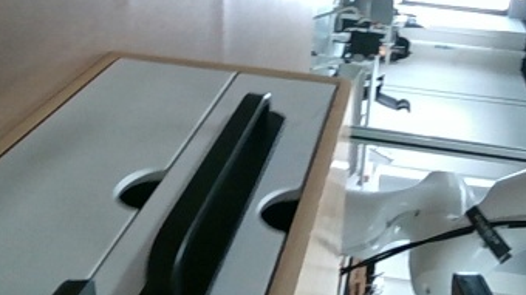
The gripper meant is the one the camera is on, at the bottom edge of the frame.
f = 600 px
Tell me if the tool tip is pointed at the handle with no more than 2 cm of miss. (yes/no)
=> no
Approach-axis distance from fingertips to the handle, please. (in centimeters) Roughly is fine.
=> 13 cm more.
